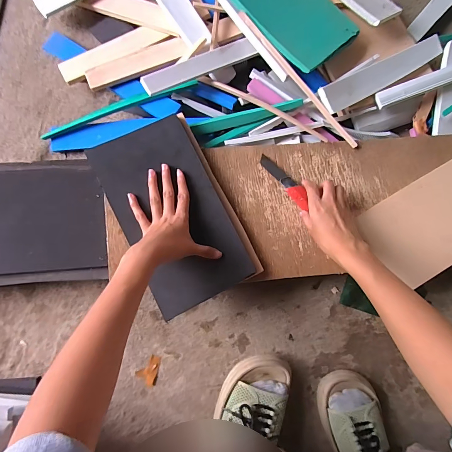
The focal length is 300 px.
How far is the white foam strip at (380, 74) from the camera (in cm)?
54.2
